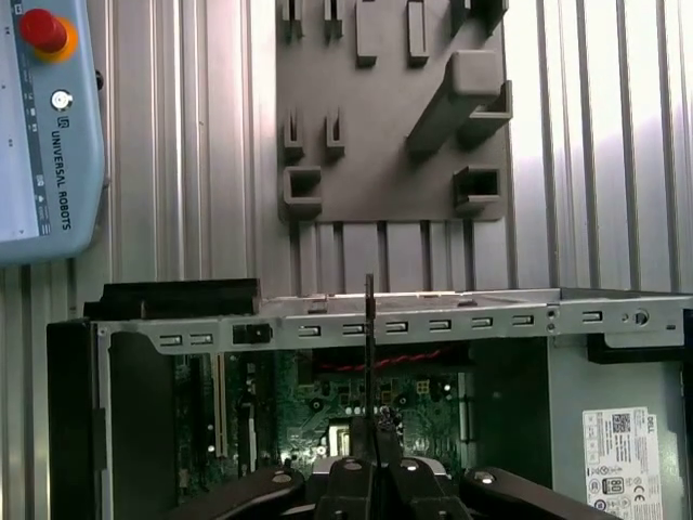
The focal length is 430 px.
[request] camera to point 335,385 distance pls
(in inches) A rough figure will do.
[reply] 15
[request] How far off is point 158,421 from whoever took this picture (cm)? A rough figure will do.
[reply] 33
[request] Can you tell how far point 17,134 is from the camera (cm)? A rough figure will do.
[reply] 34
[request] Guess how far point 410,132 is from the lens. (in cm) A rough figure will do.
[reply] 37
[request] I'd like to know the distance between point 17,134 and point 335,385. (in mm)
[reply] 332
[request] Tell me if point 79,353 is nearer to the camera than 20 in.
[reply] Yes.
